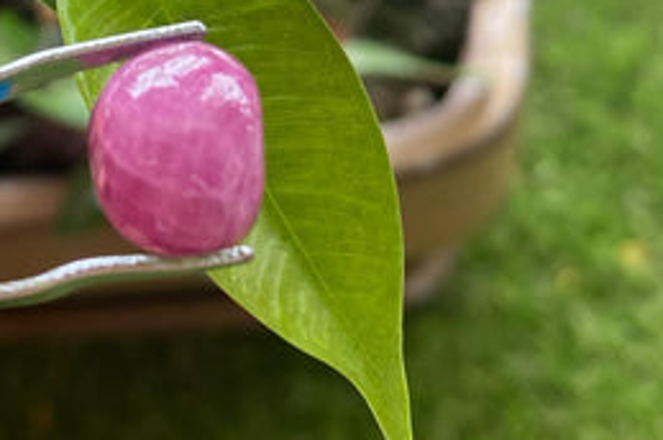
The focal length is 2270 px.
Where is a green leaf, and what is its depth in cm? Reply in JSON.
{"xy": [305, 126], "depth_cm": 14.2}
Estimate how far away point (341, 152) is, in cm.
14.1
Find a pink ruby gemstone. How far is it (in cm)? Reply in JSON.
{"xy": [180, 149], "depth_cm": 13.0}
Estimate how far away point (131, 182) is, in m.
0.131
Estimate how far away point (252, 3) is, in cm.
14.2
